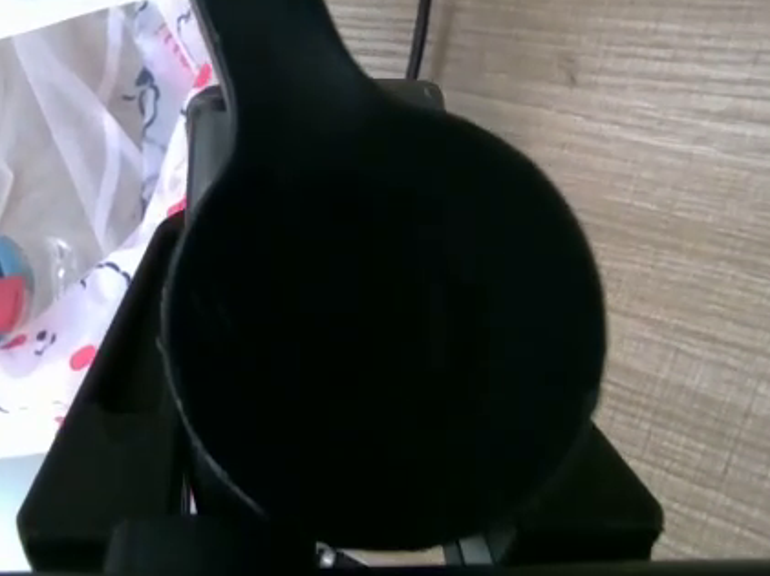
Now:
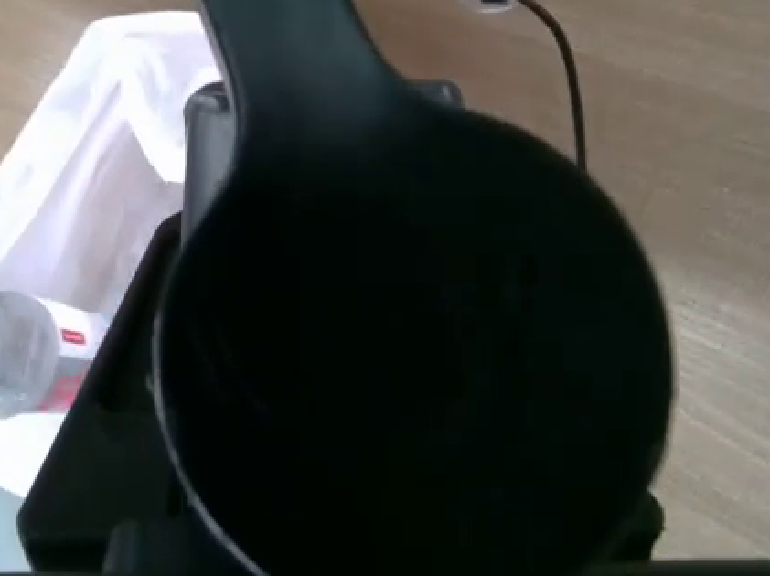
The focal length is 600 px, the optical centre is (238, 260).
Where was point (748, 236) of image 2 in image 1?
out of view
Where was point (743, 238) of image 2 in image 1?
out of view
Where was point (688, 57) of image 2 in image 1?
out of view
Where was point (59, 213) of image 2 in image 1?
out of view
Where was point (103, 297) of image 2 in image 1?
out of view
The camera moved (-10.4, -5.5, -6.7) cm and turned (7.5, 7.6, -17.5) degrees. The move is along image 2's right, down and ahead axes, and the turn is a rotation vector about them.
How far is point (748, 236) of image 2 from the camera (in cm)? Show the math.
In image 1: out of view, so can't triangulate
Depth ≈ 30.7 cm
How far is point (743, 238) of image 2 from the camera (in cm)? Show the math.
In image 1: out of view, so can't triangulate
Depth ≈ 30.7 cm
